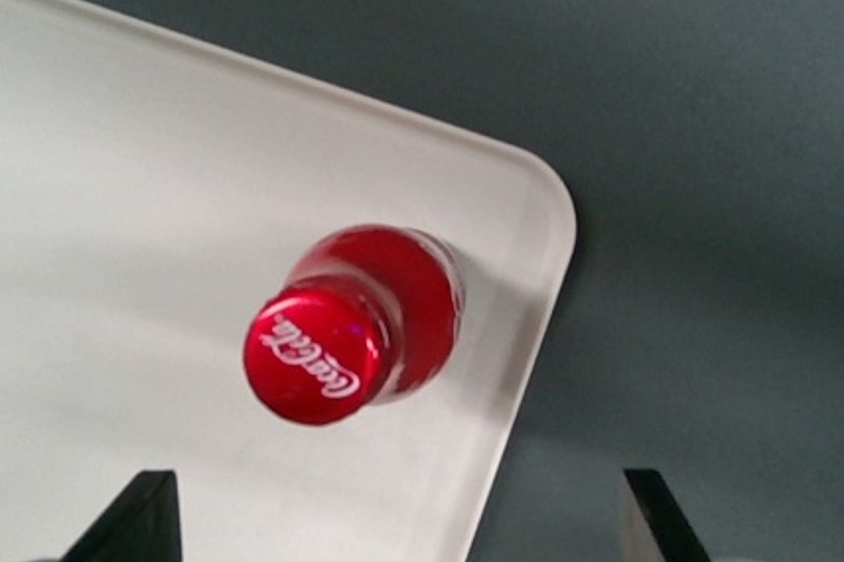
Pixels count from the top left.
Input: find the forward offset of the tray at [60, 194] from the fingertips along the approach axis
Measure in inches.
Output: About 7.3 in.
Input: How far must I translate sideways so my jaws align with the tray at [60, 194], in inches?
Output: Left: 6.3 in.
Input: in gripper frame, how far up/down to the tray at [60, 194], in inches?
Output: Up: 1.7 in.
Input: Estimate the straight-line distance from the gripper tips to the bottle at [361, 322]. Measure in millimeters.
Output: About 34 mm.
